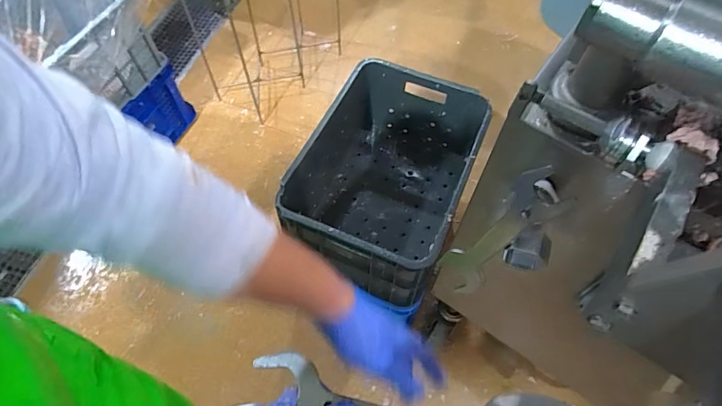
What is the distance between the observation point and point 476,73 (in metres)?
1.860

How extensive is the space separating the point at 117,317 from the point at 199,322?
0.233 metres

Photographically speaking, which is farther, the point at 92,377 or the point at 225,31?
the point at 225,31

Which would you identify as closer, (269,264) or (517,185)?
(269,264)

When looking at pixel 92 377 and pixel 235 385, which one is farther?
pixel 235 385

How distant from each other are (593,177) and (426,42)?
1592mm

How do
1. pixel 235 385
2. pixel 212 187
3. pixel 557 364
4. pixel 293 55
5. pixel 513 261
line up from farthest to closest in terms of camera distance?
pixel 293 55 > pixel 235 385 > pixel 557 364 > pixel 513 261 > pixel 212 187

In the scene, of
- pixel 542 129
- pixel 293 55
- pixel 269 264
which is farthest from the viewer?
pixel 293 55

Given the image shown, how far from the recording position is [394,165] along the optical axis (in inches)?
50.26

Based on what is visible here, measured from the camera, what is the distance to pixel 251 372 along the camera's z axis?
1.182m

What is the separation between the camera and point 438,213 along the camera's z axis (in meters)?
1.175

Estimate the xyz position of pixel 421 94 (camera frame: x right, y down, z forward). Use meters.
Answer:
(0.160, -0.288, 1.148)

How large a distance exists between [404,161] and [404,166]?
18mm

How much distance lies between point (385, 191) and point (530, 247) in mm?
678

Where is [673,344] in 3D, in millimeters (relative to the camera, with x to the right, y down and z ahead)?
(210, 95, 291)

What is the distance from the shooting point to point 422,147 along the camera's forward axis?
50.95 inches

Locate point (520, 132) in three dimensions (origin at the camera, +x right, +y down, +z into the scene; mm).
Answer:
(200, -88, 543)

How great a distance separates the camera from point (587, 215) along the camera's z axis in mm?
550

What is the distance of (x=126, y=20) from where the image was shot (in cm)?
127.3

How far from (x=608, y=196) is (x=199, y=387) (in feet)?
3.587

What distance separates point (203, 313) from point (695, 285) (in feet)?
4.068

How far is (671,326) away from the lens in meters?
0.282

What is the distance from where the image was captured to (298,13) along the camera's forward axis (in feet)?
6.098
